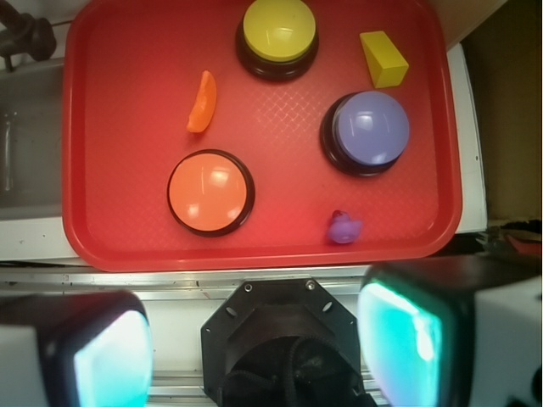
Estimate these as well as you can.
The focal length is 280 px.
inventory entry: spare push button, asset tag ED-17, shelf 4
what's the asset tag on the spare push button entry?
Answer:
ED-17
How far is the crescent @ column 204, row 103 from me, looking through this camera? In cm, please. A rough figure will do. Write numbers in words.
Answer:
twenty-seven centimetres
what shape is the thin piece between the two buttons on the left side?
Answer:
it's a narrow, slightly curved wedge, a bit like a crescent.
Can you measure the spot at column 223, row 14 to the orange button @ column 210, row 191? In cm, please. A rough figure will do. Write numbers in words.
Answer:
twenty centimetres
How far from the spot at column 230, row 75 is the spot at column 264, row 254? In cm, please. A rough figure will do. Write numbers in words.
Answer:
nineteen centimetres
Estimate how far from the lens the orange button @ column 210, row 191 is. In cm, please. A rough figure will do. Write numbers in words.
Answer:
twenty-six centimetres
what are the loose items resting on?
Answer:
a red plastic tray
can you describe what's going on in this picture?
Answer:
a tray holds three round push buttons in orange, yellow and purple, along with a yellow block, a curved orange piece and a small purple toy-like thing. part of a sink and faucet shows at the left. a dark gripper with glowing teal pads reaches in from the bottom.
